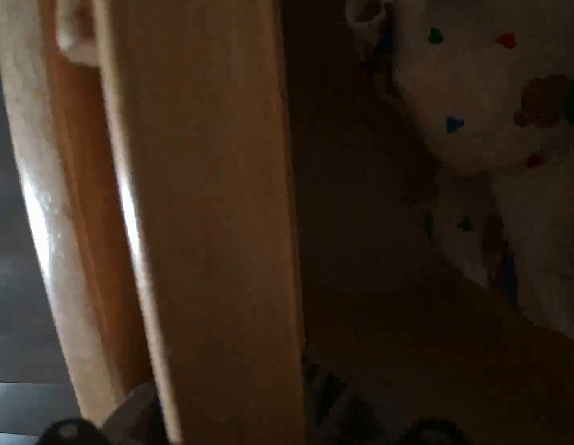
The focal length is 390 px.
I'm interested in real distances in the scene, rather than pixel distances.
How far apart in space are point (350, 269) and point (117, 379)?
0.30 meters

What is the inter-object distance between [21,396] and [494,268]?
52.17 inches

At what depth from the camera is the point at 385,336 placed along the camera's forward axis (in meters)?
0.30

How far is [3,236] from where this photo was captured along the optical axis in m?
0.94

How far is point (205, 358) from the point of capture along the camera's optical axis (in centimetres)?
6.0

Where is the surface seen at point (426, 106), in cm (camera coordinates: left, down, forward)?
(-7.4, -6.2, 20.8)

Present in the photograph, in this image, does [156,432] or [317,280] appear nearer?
[156,432]

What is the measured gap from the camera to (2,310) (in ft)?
3.22

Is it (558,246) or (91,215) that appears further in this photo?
(558,246)

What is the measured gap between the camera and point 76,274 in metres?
0.08

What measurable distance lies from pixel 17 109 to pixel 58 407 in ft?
4.21

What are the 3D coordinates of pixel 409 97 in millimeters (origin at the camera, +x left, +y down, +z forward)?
(-67, -68, 213)

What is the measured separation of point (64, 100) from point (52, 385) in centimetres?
124.5

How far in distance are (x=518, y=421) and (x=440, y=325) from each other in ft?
0.36

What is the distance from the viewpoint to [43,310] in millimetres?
981

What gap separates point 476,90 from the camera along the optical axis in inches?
7.36

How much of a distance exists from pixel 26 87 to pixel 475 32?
193 mm

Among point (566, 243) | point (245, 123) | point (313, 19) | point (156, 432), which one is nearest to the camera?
point (245, 123)

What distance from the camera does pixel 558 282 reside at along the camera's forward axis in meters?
0.15

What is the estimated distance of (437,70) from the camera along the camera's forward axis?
7.79 inches

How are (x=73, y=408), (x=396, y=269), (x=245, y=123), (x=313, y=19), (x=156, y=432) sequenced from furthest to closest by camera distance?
(x=73, y=408), (x=396, y=269), (x=313, y=19), (x=156, y=432), (x=245, y=123)

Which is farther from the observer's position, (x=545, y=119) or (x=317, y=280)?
(x=317, y=280)

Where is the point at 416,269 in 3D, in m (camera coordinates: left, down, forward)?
(-0.120, 0.043, 0.360)
